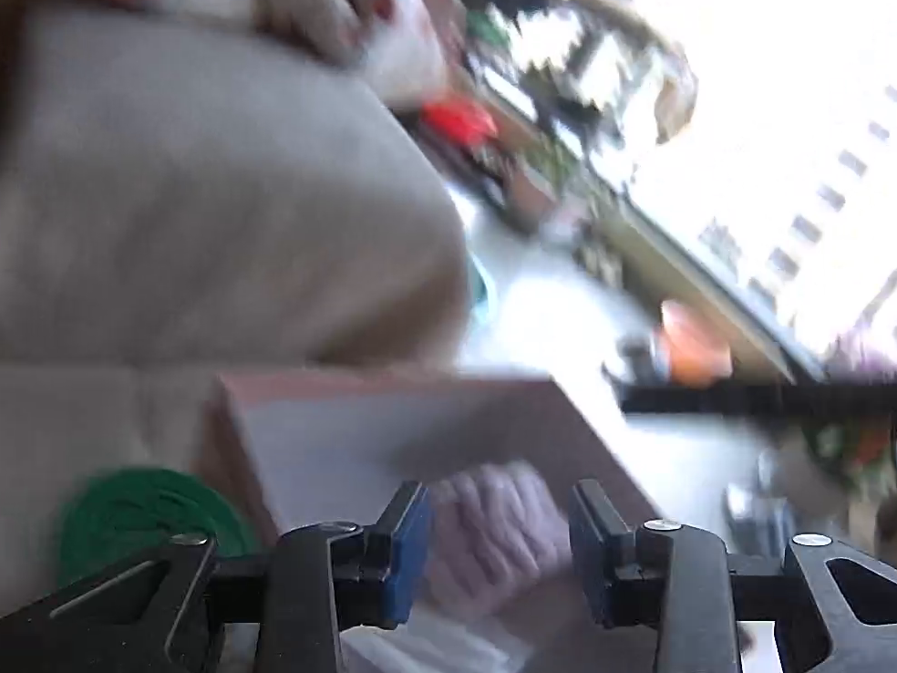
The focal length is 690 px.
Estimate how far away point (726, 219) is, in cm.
232.2
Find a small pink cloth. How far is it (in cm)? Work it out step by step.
Position in the image: (497, 529)
Edges: (461, 473), (514, 596)
Apparent size = √((514 - 461)² + (596 - 473)²) = 134 px
True size ≈ 6.3 cm
Distance = focal length × true size / apparent size = 690 × 6.3 / 134 = 32.4 cm
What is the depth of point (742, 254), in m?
2.288
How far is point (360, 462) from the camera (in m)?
0.354
